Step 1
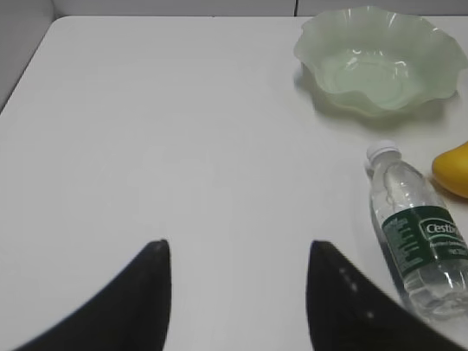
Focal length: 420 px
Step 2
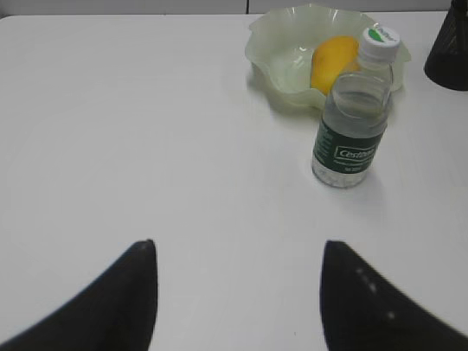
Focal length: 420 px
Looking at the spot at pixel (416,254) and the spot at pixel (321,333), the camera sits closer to the spot at pixel (321,333).
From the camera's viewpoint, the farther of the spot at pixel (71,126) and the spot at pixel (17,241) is the spot at pixel (71,126).
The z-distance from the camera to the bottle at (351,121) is thirty-nine centimetres.
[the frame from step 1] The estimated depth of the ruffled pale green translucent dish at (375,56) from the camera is sixty-one centimetres.
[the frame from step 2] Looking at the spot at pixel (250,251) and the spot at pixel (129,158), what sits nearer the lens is the spot at pixel (250,251).
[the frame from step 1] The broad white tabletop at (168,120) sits fifty-two centimetres from the camera.
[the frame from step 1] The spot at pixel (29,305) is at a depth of thirty-six centimetres.
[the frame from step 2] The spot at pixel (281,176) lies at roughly forty-six centimetres from the camera.
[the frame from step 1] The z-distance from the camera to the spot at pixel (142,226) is forty-two centimetres.
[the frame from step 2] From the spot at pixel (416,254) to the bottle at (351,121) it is fourteen centimetres.
